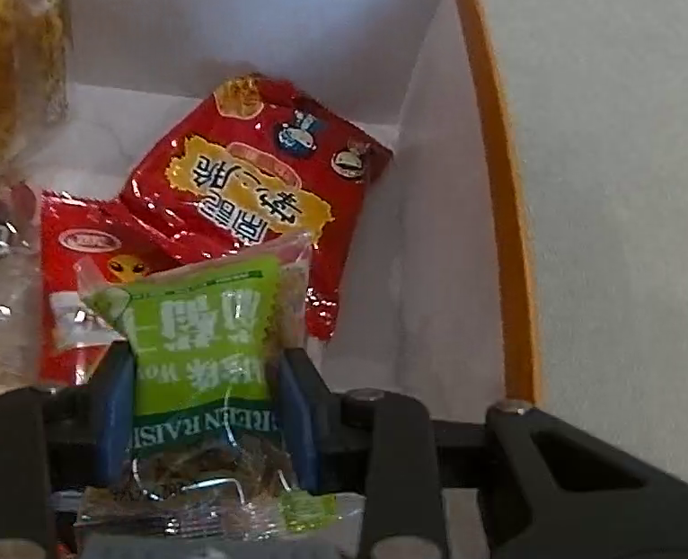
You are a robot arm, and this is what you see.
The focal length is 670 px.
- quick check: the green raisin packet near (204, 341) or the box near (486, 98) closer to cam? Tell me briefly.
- the green raisin packet
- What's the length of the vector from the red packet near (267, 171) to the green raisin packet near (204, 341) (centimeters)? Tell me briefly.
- About 13.2 cm.
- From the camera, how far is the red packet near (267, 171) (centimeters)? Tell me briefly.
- Roughly 25.5 cm from the viewpoint.
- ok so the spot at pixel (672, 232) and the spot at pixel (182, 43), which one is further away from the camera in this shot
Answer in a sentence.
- The spot at pixel (672, 232) is deeper.
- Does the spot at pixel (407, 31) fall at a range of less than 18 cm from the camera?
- no
